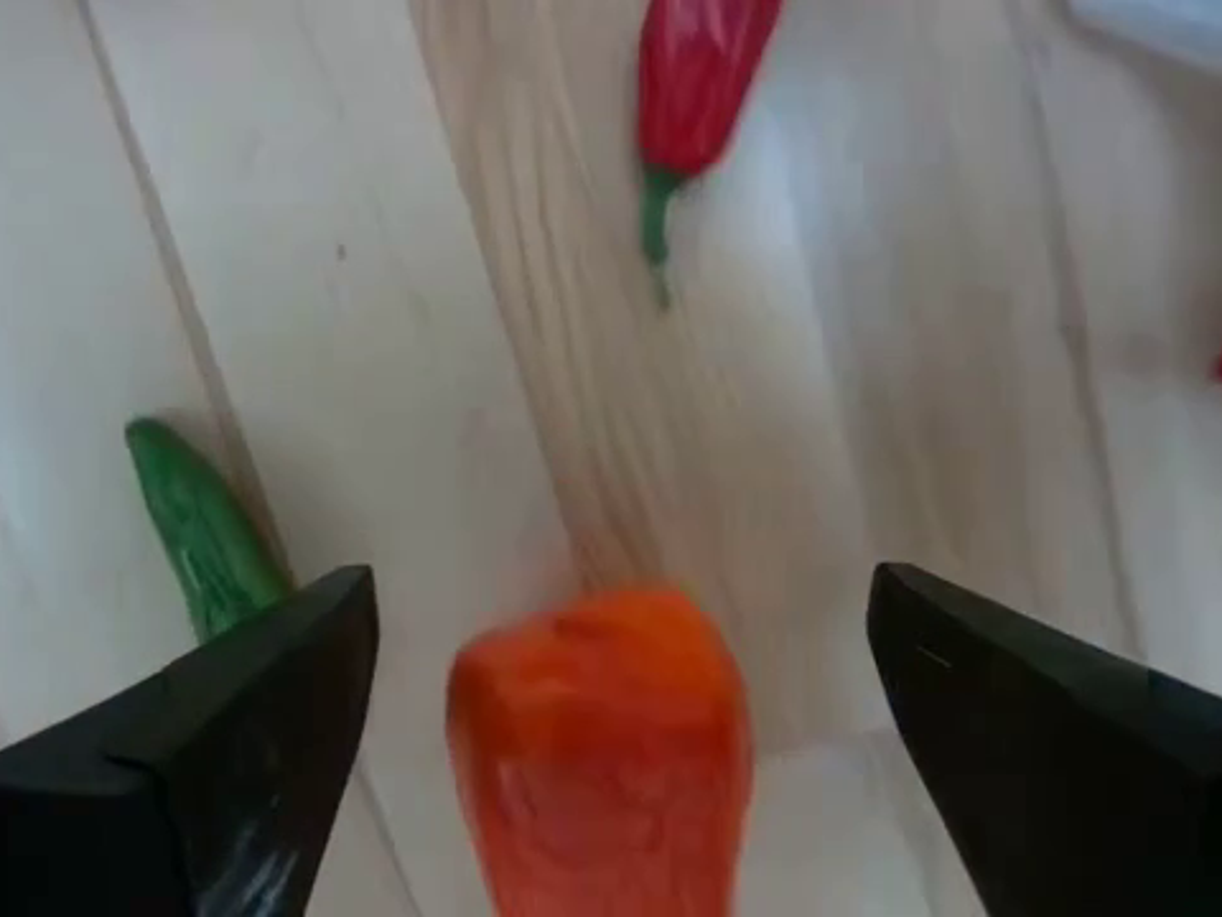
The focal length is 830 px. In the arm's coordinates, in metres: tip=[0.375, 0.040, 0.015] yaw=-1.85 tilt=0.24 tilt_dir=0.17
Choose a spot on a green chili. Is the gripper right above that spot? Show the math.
Green chili: pixel (207, 554)
Where the gripper would land: (629, 567)
Error right in the picture: about -0.063 m
Error up in the picture: about 0.003 m
Picture right, in the arm's axes = (cos(yaw), sin(yaw)) = (cos(-1.85), sin(-1.85)) = (-0.276, -0.961)
Picture up, in the arm's axes = (-sin(yaw), cos(yaw)) = (0.961, -0.276)
Move = error right * picture right + error up * picture up = -0.063 * (-0.276, -0.961) + 0.003 * (0.961, -0.276) = (0.020, 0.060) m
Goal = tip + move = (0.375, 0.040) + (0.020, 0.060) = (0.395, 0.100) m
Length of the move = sqrt(0.020^2 + 0.060^2) = 0.063 m
Lined up (within 0.02 m)? 0.063 >= 0.02, so no
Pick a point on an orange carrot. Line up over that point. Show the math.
Orange carrot: pixel (596, 739)
Where the gripper would land: (629, 567)
Error right in the picture: about -0.004 m
Error up in the picture: about -0.016 m
Picture right, in the arm's axes = (cos(yaw), sin(yaw)) = (cos(-1.85), sin(-1.85)) = (-0.276, -0.961)
Picture up, in the arm's axes = (-sin(yaw), cos(yaw)) = (0.961, -0.276)
Move = error right * picture right + error up * picture up = -0.004 * (-0.276, -0.961) + (-0.016) * (0.961, -0.276) = (-0.014, 0.008) m
Goal = tip + move = (0.375, 0.040) + (-0.014, 0.008) = (0.361, 0.048) m
Length of the move = sqrt((-0.014)^2 + 0.008^2) = 0.016 m
Lined up to begin with (within 0.02 m)? 0.016 < 0.02, so yes
